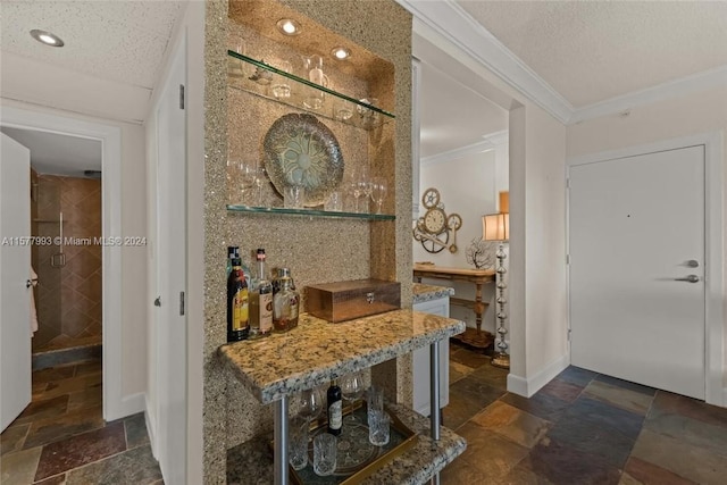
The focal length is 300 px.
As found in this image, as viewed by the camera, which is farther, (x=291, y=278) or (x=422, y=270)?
(x=422, y=270)

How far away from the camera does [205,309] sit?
803mm

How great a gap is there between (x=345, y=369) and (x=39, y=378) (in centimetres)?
355

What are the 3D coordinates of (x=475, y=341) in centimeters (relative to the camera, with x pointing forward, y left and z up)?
(353, -130, -114)

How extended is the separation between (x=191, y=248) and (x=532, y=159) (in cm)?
265

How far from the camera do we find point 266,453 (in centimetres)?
92

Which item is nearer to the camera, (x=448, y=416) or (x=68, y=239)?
(x=448, y=416)

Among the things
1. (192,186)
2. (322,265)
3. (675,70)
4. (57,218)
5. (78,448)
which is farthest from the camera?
(57,218)

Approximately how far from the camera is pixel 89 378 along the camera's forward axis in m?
2.74

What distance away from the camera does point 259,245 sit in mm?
1023

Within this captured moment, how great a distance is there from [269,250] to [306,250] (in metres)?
0.14

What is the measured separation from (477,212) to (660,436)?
2.55m

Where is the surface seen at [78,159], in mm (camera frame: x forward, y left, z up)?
(2807, 2619, 763)

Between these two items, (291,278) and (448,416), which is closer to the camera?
(291,278)

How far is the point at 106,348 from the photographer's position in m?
2.19

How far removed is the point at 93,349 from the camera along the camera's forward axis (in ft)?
10.3

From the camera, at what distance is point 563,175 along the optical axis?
3.05 m

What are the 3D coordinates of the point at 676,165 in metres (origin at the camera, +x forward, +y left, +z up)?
(2.49, -2.55, 0.63)

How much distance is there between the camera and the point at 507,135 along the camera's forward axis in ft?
11.6

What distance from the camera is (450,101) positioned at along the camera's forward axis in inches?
107

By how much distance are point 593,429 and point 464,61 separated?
253 cm

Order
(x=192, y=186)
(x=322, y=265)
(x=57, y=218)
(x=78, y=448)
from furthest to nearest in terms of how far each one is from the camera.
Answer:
1. (x=57, y=218)
2. (x=78, y=448)
3. (x=322, y=265)
4. (x=192, y=186)

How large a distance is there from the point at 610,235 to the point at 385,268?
270 cm
